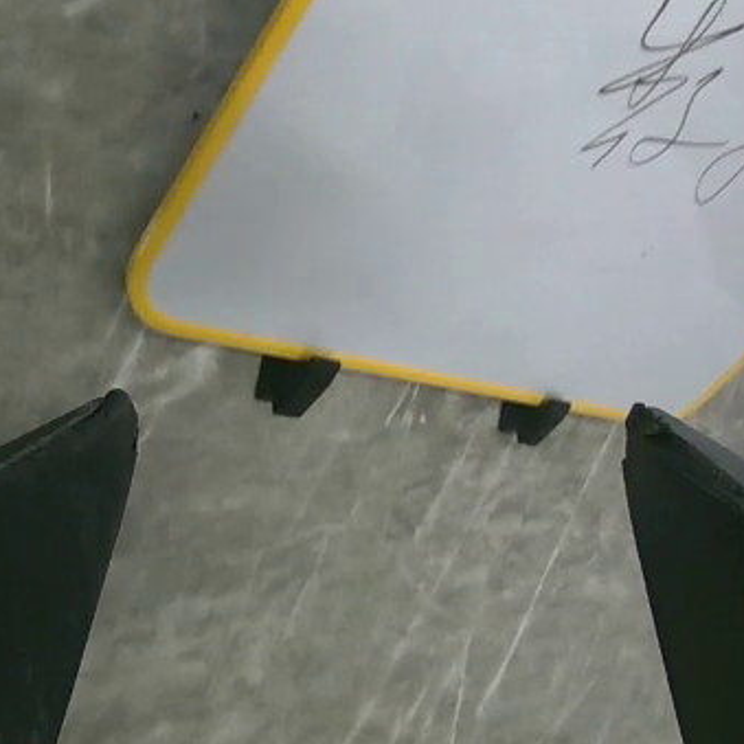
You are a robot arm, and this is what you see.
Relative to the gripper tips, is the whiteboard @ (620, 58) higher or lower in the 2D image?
higher
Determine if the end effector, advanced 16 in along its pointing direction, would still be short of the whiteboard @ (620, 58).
no
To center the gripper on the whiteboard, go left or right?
right
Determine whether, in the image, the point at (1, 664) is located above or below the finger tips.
below
